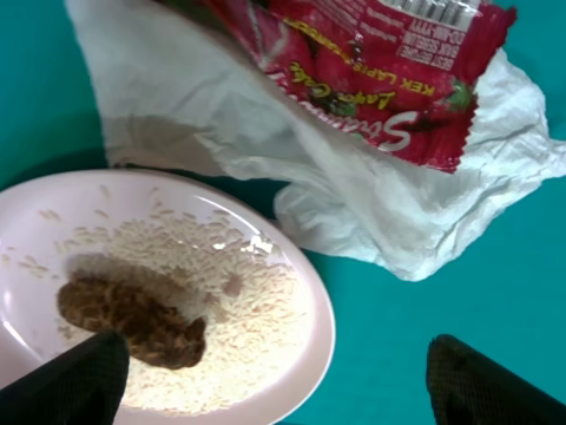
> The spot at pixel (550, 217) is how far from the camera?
about 18.2 cm
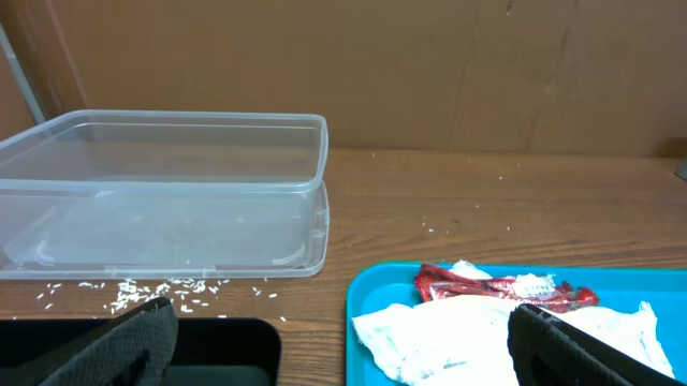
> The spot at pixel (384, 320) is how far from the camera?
about 26.7 cm
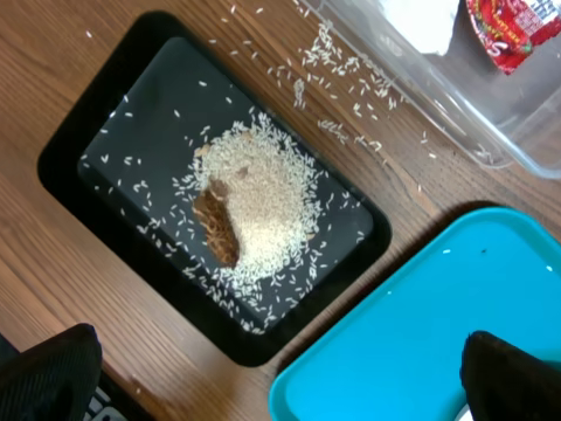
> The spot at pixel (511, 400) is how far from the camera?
about 7.6 cm
